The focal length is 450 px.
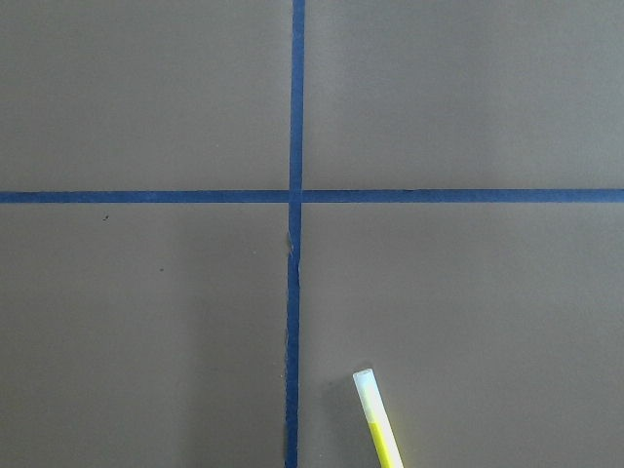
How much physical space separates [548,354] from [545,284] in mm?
52

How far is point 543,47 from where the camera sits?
34.6 centimetres

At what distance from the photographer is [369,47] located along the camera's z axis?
35.9 centimetres

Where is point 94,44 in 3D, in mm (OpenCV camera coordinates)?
(-186, -160, 383)

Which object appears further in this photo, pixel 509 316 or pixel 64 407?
pixel 64 407

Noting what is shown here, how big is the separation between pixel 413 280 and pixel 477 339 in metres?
0.065

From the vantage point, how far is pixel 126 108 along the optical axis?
37.7 centimetres

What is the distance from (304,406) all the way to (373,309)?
9.3 cm

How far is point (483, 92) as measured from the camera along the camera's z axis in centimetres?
34.9

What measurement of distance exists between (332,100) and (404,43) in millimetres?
72

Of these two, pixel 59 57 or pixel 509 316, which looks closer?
pixel 509 316

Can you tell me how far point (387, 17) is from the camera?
0.358 m

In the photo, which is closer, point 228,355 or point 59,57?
point 228,355

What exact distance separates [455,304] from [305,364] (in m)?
0.125

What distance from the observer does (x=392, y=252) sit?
35.0cm

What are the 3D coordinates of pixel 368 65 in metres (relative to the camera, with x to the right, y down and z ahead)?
(0.044, -0.132, 0.358)

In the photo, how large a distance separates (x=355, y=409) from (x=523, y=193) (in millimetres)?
209

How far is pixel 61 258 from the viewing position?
1.237 feet

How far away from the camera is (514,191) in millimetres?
344

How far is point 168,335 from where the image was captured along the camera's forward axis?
36.5 cm

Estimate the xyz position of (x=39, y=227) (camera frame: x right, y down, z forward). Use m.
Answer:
(-0.231, -0.004, 0.380)
